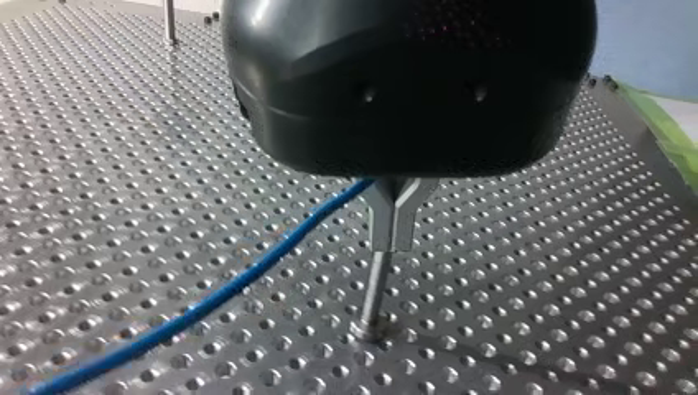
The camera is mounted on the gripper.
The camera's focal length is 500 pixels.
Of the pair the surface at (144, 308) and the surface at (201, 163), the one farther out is the surface at (201, 163).
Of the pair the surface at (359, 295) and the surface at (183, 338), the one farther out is the surface at (359, 295).
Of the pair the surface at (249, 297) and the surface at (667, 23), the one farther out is the surface at (667, 23).
